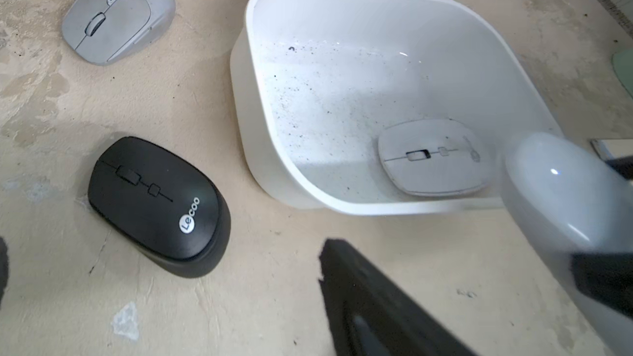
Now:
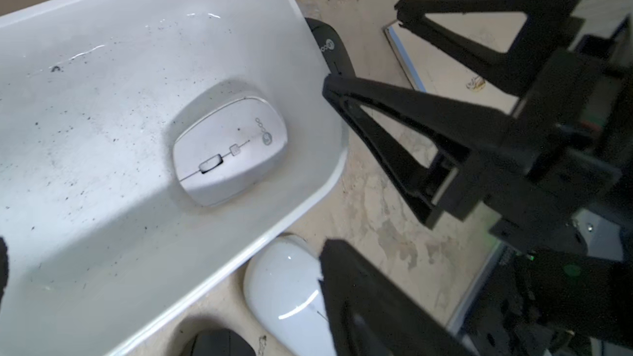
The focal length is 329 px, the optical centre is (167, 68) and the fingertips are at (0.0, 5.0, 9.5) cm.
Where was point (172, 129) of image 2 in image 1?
[374, 126]
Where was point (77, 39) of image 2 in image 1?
[313, 32]
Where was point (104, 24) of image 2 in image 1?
[333, 27]
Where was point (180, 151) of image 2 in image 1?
[386, 138]
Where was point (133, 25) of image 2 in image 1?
[350, 40]
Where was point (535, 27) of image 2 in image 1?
out of view
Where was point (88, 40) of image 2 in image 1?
[318, 36]
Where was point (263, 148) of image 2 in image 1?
[471, 162]
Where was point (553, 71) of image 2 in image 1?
out of view
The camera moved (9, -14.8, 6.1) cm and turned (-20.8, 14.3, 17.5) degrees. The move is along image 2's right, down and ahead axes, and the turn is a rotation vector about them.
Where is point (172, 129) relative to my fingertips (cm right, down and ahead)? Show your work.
Match in image 1: (374, 126)
Lens distortion: small
Corrected for the turn = (374, 126) rotated by (20.8, -14.3, -17.5) degrees = (268, -42)
Parallax in y = -42 - 129 = -171 px
Pixels from centre = -42 - 68 = -110 px
Depth = (focal length · move down - pixels from centre · move ahead) / parallax = (329 · (-14.8) - (-110) · 6.1) / (-171) = (-4869.2 - (-671)) / (-171) = -4198.2 / (-171) = 24.6 cm
Right of the camera ≈ 0.4 cm
Down from the camera ≈ 4.3 cm
From the fingertips = (right, down, depth) - fingertips = (0.4, 4.3, 24.6) - (0.0, 5.0, 9.5) = (0.4, -0.7, 15.1) cm
Between the fingers? no
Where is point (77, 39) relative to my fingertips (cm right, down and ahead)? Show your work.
Match in image 1: (313, 32)
Lens distortion: small
Corrected for the turn = (313, 32) rotated by (20.8, -14.3, -17.5) degrees = (199, -125)
Parallax in y = -125 - 39 = -164 px
Pixels from centre = -125 - 68 = -193 px
Depth = (focal length · move down - pixels from centre · move ahead) / parallax = (329 · (-14.8) - (-193) · 6.1) / (-164) = (-4869.2 - (-1177.3)) / (-164) = -3691.9 / (-164) = 22.5 cm
Right of the camera = (x - centre x) · depth / focal length = (77 - 167) · 22.5 / 329 = -6.2 cm
Down from the camera = (y - centre y) · depth / focal length = (39 - 68) · 22.5 / 329 = -2.0 cm
From the fingertips = (right, down, depth) - fingertips = (-6.2, -2.0, 22.5) - (0.0, 5.0, 9.5) = (-6.2, -7.0, 13.0) cm
Between the fingers? no
